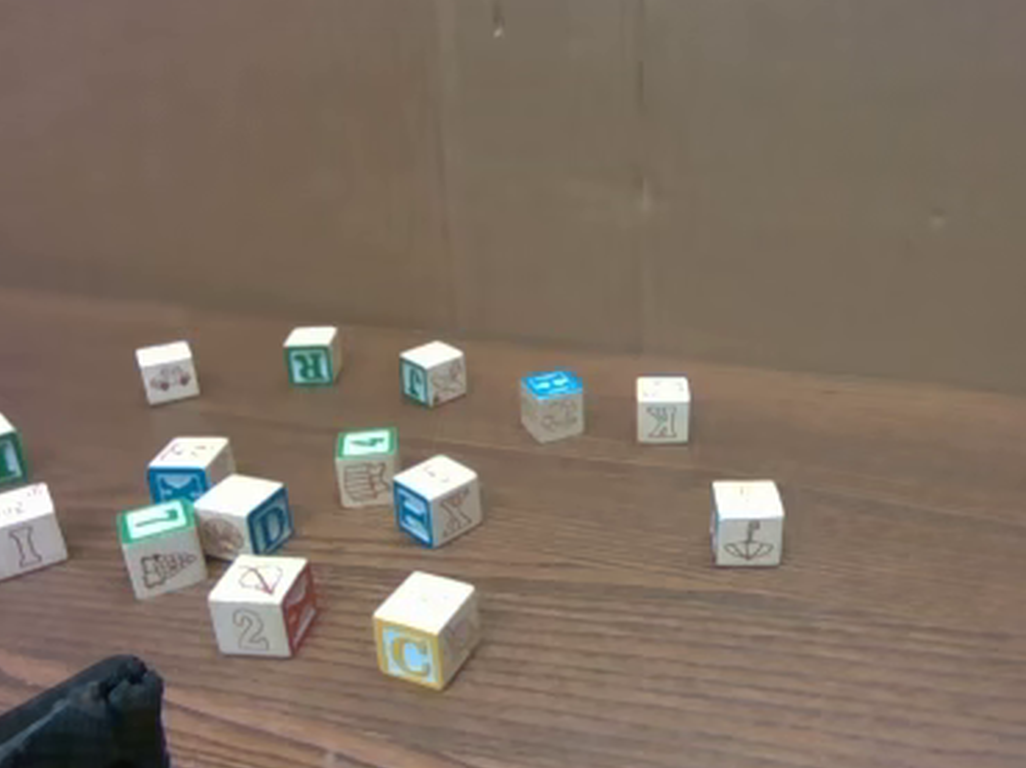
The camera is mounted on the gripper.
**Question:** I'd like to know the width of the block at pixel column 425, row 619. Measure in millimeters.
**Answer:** roughly 42 mm

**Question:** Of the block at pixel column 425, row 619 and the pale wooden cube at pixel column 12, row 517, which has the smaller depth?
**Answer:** the block

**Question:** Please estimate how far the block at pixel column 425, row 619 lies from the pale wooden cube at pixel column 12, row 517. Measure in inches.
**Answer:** roughly 8.4 in

